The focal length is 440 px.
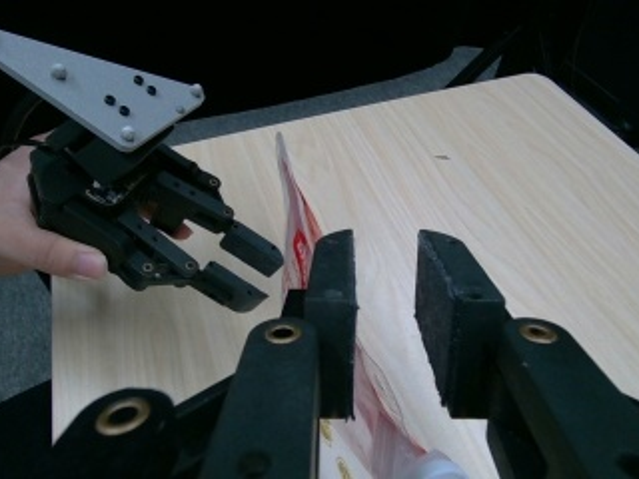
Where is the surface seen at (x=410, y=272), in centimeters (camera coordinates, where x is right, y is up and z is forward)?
(7.7, -2.8, 36.4)

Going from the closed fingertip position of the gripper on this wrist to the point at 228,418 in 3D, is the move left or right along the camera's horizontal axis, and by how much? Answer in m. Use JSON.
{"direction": "left", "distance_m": 0.027}

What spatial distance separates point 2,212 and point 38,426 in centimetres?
21.0

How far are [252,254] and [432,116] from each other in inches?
12.08

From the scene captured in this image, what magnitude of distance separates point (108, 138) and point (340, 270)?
165mm

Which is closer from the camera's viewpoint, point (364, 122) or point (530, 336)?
point (530, 336)

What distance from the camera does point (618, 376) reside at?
1.001ft

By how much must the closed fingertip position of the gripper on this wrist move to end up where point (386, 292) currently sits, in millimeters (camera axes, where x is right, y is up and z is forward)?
(38, -37, 240)

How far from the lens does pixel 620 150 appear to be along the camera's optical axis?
0.46 m

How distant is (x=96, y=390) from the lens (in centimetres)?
30.6

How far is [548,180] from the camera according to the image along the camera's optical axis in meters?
0.43

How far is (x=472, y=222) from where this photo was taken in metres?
0.40

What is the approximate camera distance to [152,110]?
220 mm

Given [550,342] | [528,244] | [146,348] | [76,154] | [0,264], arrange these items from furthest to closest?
[528,244] → [146,348] → [0,264] → [76,154] → [550,342]

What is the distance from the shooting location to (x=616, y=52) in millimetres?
1201

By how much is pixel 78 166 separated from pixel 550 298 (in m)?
0.35

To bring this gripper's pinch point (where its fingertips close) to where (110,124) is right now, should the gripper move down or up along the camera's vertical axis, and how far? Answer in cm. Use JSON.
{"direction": "up", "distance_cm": 5.9}

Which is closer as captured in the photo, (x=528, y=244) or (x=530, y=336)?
(x=530, y=336)

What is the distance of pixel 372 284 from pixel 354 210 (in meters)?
0.08

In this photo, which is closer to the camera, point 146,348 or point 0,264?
point 0,264

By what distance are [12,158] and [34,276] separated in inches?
38.08

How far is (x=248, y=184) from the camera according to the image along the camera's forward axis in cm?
42.6

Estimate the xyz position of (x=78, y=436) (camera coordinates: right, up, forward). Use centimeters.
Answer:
(-2.9, -2.4, 5.5)

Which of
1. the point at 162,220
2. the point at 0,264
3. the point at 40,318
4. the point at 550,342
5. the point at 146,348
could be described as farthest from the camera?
the point at 40,318

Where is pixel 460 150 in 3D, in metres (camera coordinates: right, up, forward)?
(0.151, 0.095, 0.456)

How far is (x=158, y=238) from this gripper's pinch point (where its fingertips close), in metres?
0.17

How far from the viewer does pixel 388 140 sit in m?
0.47
